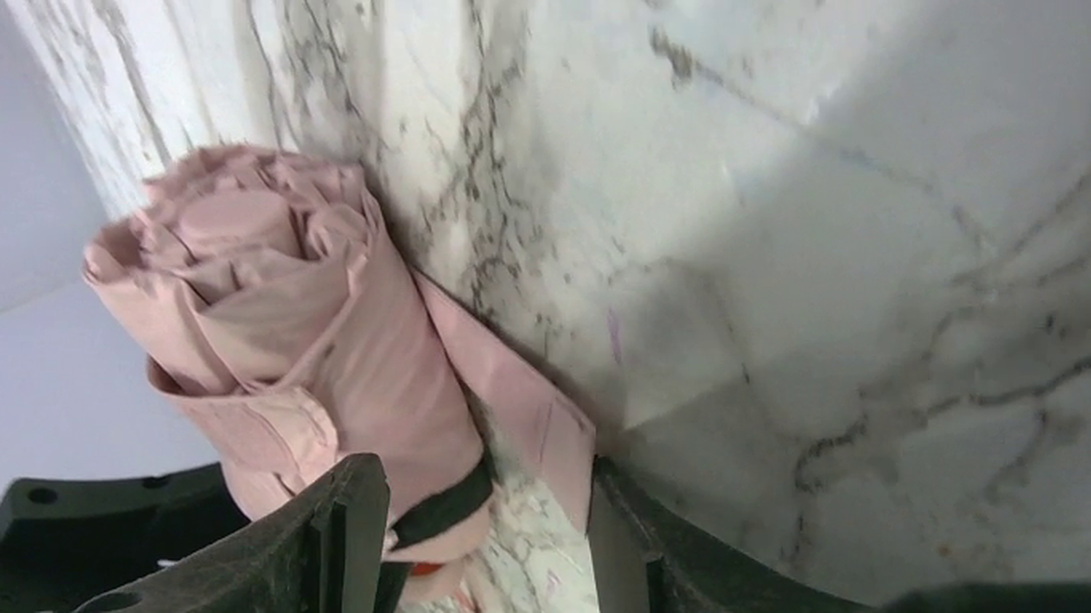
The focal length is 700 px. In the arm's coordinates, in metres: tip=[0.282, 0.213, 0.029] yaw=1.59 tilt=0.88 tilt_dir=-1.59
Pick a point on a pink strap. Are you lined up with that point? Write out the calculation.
Pink strap: at (547, 427)
Going straight down, the gripper lands at: (543, 433)
Gap right in the picture ~ 0.001 m
Gap up in the picture ~ 0.003 m
Picture right, in the arm's axes = (cos(yaw), sin(yaw)) = (cos(1.59), sin(1.59)) = (-0.019, 1.000)
Picture up, in the arm's axes = (-sin(yaw), cos(yaw)) = (-1.000, -0.019)
Move = gap right * picture right + gap up * picture up = 0.001 * (-0.019, 1.000) + 0.003 * (-1.000, -0.019) = (-0.003, 0.001) m
Target = tip + move = (0.282, 0.213) + (-0.003, 0.001) = (0.279, 0.214) m
Length of the move = sqrt((-0.003)**2 + 0.001**2) = 0.003 m
Lined up (within 0.02 m)? 0.003 < 0.02, so yes
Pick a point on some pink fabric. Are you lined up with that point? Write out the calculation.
Pink fabric: at (259, 288)
Going straight down, the gripper lands at: (543, 433)
Gap right in the picture ~ -0.046 m
Gap up in the picture ~ 0.032 m
Picture right, in the arm's axes = (cos(yaw), sin(yaw)) = (cos(1.59), sin(1.59)) = (-0.019, 1.000)
Picture up, in the arm's axes = (-sin(yaw), cos(yaw)) = (-1.000, -0.019)
Move = gap right * picture right + gap up * picture up = -0.046 * (-0.019, 1.000) + 0.032 * (-1.000, -0.019) = (-0.031, -0.047) m
Target = tip + move = (0.282, 0.213) + (-0.031, -0.047) = (0.251, 0.166) m
Length of the move = sqrt((-0.031)**2 + (-0.047)**2) = 0.056 m
Lined up (within 0.02 m)? 0.056 >= 0.02, so no
